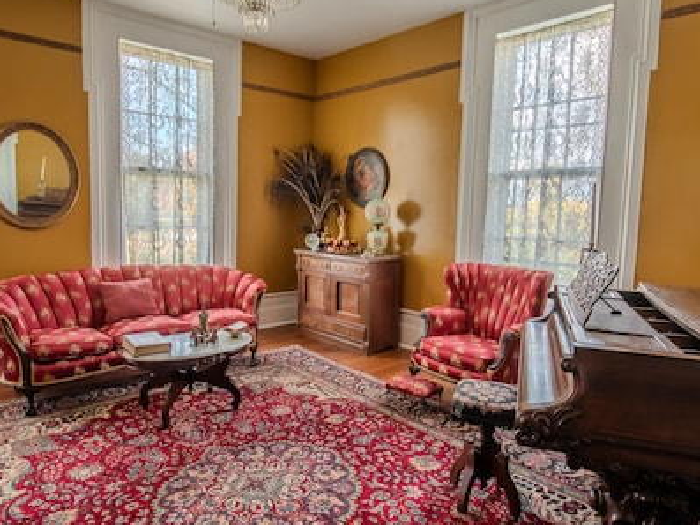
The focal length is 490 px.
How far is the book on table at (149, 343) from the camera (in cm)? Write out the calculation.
Endpoints: (121, 346), (170, 341)
Actual span: about 31.9 cm
Span in the image = sqrt((170 - 121)^2 + (346 - 341)^2) = 49 px
Distance from the camera = focal length * actual span / span in the image = 490 * 31.9 / 49 = 319.0 cm
